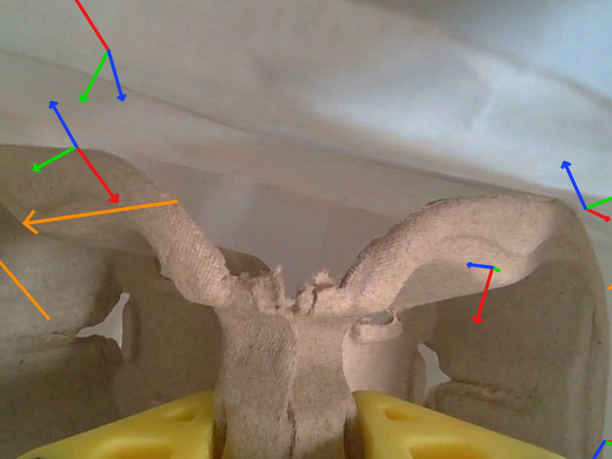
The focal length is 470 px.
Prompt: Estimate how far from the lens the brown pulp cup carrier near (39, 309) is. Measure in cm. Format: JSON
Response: {"estimate_cm": 11.5}

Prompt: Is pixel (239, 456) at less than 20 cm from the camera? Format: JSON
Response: {"estimate": true}

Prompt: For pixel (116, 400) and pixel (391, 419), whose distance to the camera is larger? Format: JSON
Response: {"estimate": "pixel (116, 400)"}

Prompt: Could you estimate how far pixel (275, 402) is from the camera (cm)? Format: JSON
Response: {"estimate_cm": 6.9}

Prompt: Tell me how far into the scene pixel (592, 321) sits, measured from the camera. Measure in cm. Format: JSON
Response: {"estimate_cm": 11.9}

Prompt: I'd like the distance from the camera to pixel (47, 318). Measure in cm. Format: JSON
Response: {"estimate_cm": 11.6}

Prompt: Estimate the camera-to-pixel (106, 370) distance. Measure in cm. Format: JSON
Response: {"estimate_cm": 12.9}

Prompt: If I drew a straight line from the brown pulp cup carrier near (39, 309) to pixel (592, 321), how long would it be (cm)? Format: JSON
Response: {"estimate_cm": 13.9}

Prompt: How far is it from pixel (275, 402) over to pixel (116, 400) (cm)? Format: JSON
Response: {"estimate_cm": 8.2}

